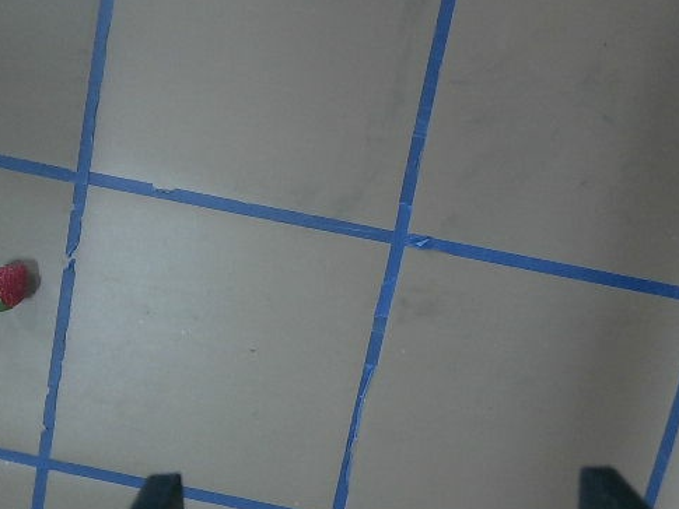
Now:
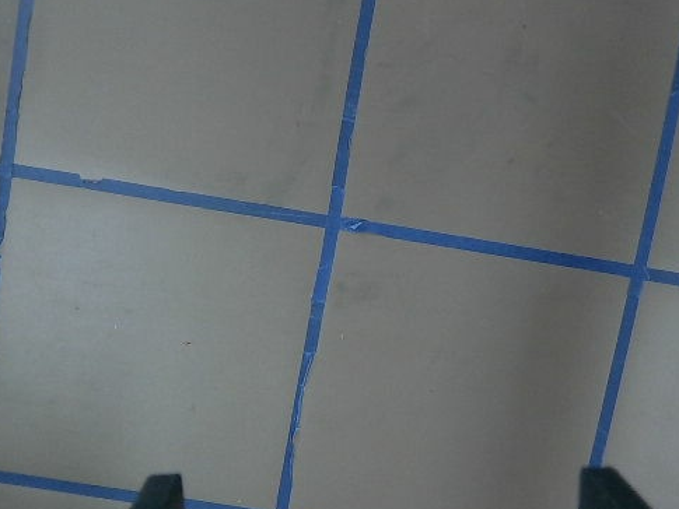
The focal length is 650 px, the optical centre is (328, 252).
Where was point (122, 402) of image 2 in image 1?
[187, 404]
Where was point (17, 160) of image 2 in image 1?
[93, 168]
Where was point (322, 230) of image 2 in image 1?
[388, 245]
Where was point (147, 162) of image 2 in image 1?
[218, 174]
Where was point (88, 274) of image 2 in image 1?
[158, 281]
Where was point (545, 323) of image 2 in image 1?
[610, 347]
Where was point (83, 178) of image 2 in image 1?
[156, 187]
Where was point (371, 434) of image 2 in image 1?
[428, 447]
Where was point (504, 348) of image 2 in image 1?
[567, 370]
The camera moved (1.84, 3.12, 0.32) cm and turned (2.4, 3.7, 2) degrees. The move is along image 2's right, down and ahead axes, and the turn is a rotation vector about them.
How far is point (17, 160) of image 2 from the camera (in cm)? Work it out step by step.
Same point in image 1: (93, 168)
Lens distortion: small
With the camera's turn undone = (93, 168) rotated by (-2.4, -3.7, -2) degrees = (43, 203)
Parallax in y = 203 − 160 = 43 px
Pixels from centre = 203 − 252 = -49 px
Depth = (focal length × move down − pixels from centre × move ahead) ÷ parallax = (650 × 3.12 − (-49) × 0.32) ÷ 43 = (2028 − (-15.68)) ÷ 43 = 2043.68 ÷ 43 = 47.5 cm
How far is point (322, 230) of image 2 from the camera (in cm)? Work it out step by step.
Same point in image 1: (388, 245)
Lens distortion: small
With the camera's turn undone = (388, 245) rotated by (-2.4, -3.7, -2) degrees = (346, 271)
Parallax in y = 271 − 230 = 41 px
Pixels from centre = 271 − 252 = 19 px
Depth = (focal length × move down − pixels from centre × move ahead) ÷ parallax = (650 × 3.12 − 19 × 0.32) ÷ 41 = (2028 − 6.08) ÷ 41 = 2021.92 ÷ 41 = 49.3 cm
